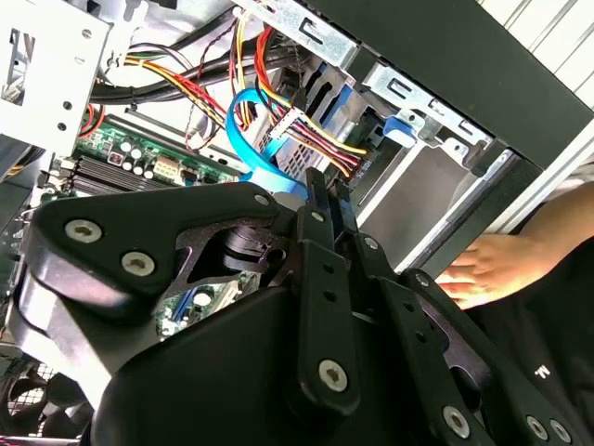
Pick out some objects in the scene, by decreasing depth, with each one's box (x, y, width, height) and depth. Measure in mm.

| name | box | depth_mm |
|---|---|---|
| black computer fan | [0, 363, 93, 76] | 327 |
| green motherboard | [75, 123, 161, 63] | 307 |
| black cable | [130, 7, 105, 44] | 281 |
| black cable | [90, 51, 204, 54] | 236 |
| black cable | [90, 47, 204, 56] | 231 |
| blue flat cable | [226, 88, 81, 110] | 154 |

